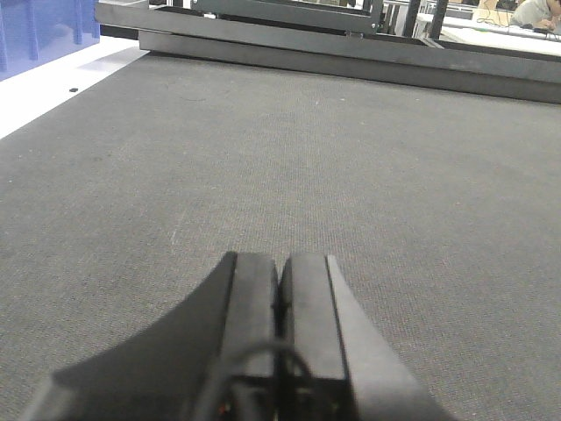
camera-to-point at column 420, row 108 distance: 0.806 metres
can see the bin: true
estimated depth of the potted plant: potted plant not found
